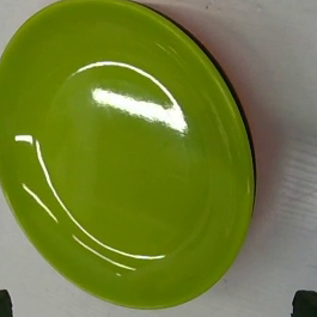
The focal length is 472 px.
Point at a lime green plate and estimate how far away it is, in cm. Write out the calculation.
Position in the image: (120, 148)
Edge pixels: (49, 5), (195, 297)
Apparent span = √((195 − 49)² + (297 − 5)²) = 326 px
Physical span ≈ 15.2 cm
Distance = focal length × physical span ÷ apparent span = 472 × 15.2 ÷ 326 = 22.0 cm
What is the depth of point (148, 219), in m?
0.246
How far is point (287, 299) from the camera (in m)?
0.236
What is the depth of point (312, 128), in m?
0.199
